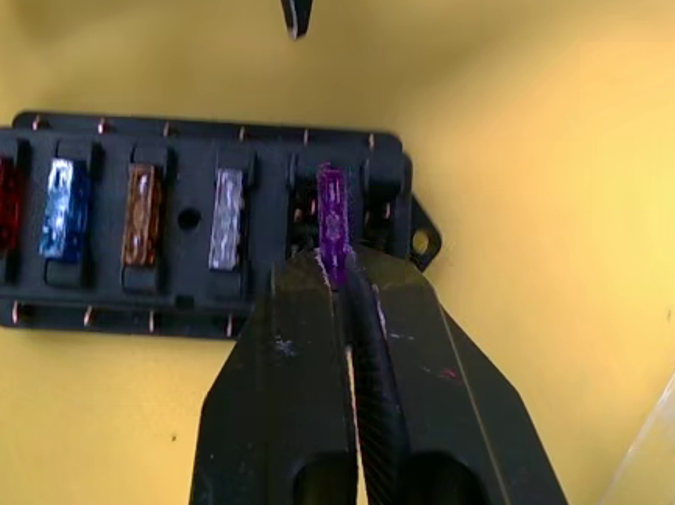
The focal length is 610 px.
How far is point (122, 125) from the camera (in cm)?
14.9
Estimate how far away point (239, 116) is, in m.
0.157
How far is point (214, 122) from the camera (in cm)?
15.1
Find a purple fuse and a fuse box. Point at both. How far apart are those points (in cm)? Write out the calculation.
Purple fuse: at (334, 209), depth ≈ 11.0 cm
Fuse box: at (150, 225), depth ≈ 12.7 cm
Gap in the image plane ≈ 3.7 cm
Depth gap = 12.7 - 11.0 = 1.7 cm
Straight-line distance = √(gap in the image plane² + depth gap²) = √(3.7² + 1.7²) = 4.1 cm
